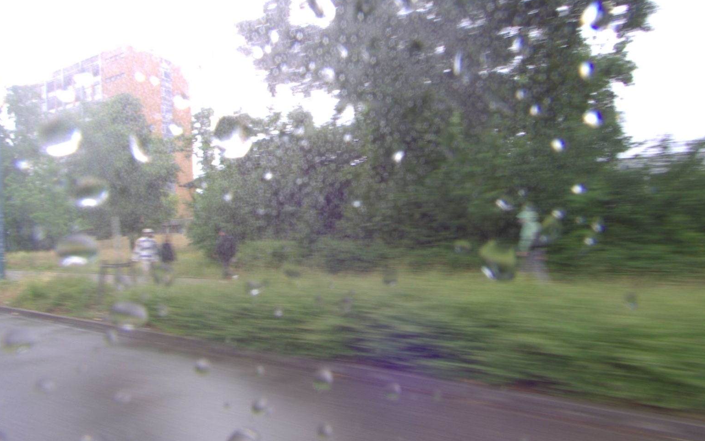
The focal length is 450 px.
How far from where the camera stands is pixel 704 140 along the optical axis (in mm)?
9732

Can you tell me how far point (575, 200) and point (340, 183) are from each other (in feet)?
57.6

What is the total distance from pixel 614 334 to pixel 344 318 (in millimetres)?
2818

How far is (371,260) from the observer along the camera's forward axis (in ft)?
41.0

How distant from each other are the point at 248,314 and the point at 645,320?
4743 millimetres

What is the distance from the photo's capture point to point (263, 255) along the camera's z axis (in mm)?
15121

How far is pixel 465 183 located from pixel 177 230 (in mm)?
36662

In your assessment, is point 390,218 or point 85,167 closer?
point 85,167

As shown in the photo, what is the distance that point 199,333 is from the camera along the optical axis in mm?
6954

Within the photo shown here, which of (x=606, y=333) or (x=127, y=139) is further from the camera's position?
(x=127, y=139)

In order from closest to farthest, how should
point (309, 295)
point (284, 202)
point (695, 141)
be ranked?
point (309, 295) < point (695, 141) < point (284, 202)

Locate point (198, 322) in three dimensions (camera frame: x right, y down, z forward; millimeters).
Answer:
(-2427, 1536, 6908)

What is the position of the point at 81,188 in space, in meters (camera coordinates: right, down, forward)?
(-5.95, -0.67, 9.72)

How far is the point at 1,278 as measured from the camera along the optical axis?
40.2ft

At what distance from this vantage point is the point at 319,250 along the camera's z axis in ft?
46.0

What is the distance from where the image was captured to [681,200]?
31.1 ft

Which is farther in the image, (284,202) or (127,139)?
(284,202)

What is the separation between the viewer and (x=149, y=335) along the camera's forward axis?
7.36 m

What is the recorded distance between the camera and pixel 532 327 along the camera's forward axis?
13.8 ft

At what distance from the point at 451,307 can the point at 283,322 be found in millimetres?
2226

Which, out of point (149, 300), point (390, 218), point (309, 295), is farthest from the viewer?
point (390, 218)

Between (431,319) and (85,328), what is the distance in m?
7.10

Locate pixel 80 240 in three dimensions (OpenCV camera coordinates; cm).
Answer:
(-3088, 221, 4988)
